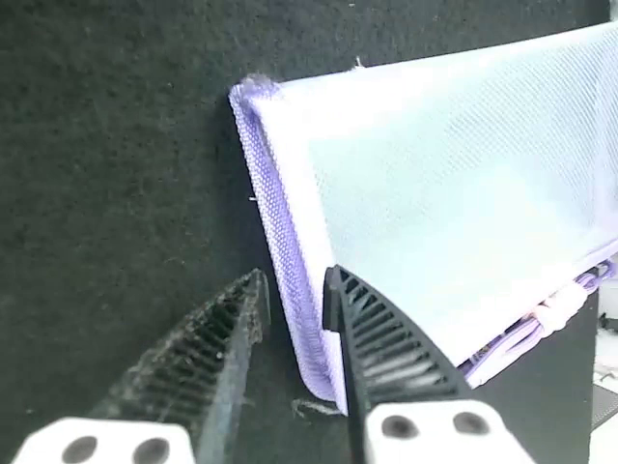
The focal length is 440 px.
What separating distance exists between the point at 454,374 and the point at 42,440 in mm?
77

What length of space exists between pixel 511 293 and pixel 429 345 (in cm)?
14.3

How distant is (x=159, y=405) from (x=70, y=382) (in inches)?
2.45

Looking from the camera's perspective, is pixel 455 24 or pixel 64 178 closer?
pixel 64 178

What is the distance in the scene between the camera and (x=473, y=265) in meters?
0.198

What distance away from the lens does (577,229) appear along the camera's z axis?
0.818 feet

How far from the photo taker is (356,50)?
0.548 feet

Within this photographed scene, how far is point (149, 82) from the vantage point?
133mm

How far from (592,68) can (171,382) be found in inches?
10.08

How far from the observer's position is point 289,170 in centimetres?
13.1

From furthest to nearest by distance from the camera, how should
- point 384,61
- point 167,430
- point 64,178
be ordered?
point 384,61, point 64,178, point 167,430

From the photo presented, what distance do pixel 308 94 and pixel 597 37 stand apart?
18.0 cm

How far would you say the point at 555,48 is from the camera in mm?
216

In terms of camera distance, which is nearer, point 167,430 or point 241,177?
point 167,430

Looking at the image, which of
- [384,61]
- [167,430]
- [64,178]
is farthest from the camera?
[384,61]

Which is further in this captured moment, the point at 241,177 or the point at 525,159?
the point at 525,159

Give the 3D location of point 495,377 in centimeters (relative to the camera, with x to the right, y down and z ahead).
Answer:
(10.5, 8.2, 24.0)

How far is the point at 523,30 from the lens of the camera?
210mm

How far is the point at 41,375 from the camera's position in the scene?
127 mm

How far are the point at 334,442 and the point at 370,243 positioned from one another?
0.282 ft

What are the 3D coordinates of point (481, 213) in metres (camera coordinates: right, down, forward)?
(0.079, -0.006, 0.195)

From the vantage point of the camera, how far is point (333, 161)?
152 mm

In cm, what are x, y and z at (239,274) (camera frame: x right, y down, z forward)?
(-2.3, 1.6, 15.4)
